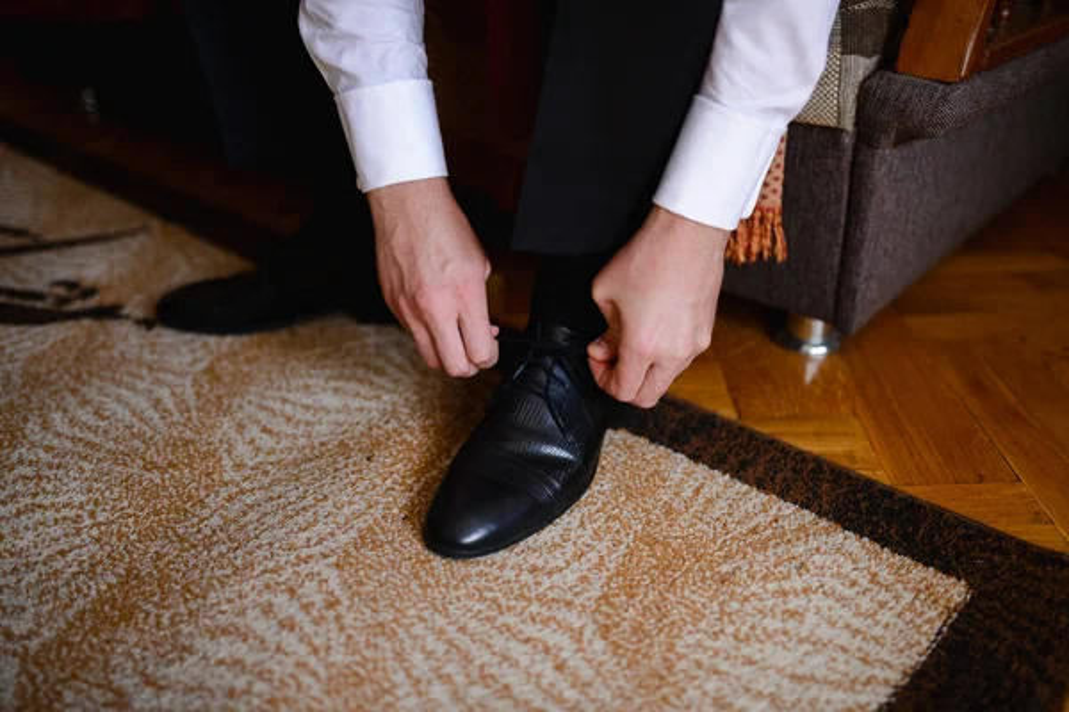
the shirt cuff near 717,166 depth value: 26.5 inches
the surface at 228,369 farther than the surface at 193,493 by: 6.8 inches
deeper of the surface at 595,41 and the black leather dress shoe near 522,451: the black leather dress shoe near 522,451
distance between the surface at 193,493 and the shirt cuff near 717,166: 18.9 inches
